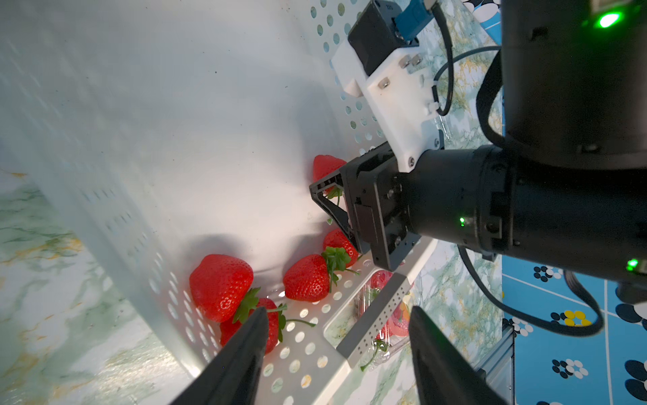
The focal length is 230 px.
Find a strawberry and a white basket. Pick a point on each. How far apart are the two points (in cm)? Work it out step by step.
Strawberry: pixel (221, 279), depth ≈ 16.4 cm
White basket: pixel (174, 108), depth ≈ 16.7 cm
Difference across the image ≈ 12.2 cm
Depth difference = 16.7 - 16.4 = 0.3 cm
Distance = √(difference across the image² + depth difference²) = √(12.2² + 0.3²) = 12.2 cm
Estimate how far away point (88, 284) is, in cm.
14.0
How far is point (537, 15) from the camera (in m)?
0.070
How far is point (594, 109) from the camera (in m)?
0.070
